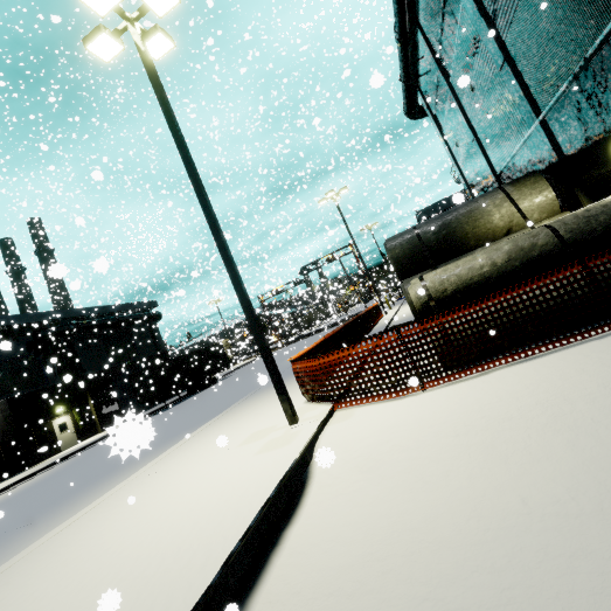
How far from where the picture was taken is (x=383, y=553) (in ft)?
12.0

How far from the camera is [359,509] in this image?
4548 millimetres

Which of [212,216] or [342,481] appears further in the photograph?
[212,216]

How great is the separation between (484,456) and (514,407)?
800 millimetres

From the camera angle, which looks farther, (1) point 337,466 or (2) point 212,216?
(2) point 212,216

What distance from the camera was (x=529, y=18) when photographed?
1059 centimetres

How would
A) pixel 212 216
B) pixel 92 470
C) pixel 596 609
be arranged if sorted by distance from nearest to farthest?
pixel 596 609, pixel 212 216, pixel 92 470

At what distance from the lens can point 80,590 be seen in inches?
170

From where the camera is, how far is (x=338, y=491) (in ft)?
16.8

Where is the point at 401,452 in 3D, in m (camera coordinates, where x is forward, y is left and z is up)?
(5.06, -1.23, -1.89)

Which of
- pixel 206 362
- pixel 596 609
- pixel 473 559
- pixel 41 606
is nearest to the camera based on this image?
pixel 596 609

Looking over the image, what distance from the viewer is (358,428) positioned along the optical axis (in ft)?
20.9

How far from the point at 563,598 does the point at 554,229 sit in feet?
21.0

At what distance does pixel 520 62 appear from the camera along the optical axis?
40.4ft

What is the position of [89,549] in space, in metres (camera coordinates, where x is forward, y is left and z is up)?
(5.46, 3.13, -3.50)

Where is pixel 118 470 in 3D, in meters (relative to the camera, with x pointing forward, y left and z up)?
(12.33, 6.17, -5.37)

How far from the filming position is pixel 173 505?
584cm

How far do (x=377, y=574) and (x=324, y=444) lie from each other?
2.96 meters

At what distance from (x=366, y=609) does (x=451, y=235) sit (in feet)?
40.2

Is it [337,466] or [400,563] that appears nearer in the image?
[400,563]

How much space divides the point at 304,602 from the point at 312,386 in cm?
513

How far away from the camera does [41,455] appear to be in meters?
26.2

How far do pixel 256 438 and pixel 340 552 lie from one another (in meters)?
4.09
